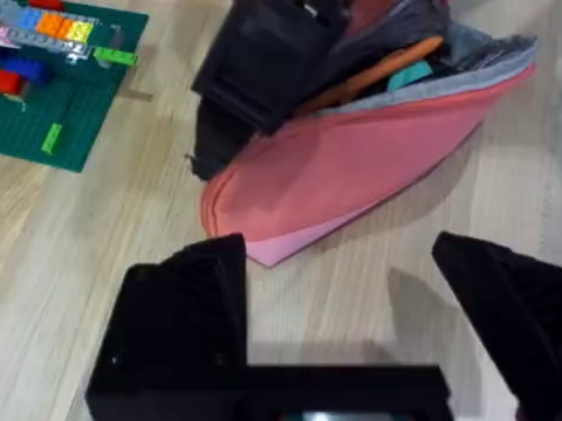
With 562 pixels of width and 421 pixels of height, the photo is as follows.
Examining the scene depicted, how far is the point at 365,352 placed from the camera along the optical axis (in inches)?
11.05

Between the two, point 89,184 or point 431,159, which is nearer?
point 431,159

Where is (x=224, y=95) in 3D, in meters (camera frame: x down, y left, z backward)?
(-0.045, 0.022, -0.165)

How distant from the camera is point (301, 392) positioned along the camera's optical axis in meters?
0.10

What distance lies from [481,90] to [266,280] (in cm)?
17.3

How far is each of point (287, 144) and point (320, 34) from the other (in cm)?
8.8

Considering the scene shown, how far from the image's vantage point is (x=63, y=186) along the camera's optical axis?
1.064 ft

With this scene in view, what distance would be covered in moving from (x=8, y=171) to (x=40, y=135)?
39 mm

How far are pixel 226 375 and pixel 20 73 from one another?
0.34m

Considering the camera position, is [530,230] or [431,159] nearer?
[431,159]

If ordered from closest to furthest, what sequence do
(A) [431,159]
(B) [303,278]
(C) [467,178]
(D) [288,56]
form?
(D) [288,56]
(A) [431,159]
(B) [303,278]
(C) [467,178]

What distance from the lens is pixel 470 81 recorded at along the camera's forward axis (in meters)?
0.24

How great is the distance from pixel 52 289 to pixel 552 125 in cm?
38.6

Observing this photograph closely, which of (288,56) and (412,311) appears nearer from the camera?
(288,56)

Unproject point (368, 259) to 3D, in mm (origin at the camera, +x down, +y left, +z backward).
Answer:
(34, -60, -302)

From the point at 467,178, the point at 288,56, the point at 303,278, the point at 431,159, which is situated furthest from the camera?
the point at 467,178

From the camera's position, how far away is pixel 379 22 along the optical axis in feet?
0.98

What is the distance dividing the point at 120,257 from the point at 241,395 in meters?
0.23

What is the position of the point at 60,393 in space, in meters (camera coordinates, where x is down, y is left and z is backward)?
(0.123, 0.148, -0.274)

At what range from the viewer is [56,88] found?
1.149 ft

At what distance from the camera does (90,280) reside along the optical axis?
29.9 centimetres

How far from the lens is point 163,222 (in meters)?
0.31

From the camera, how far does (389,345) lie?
0.926ft
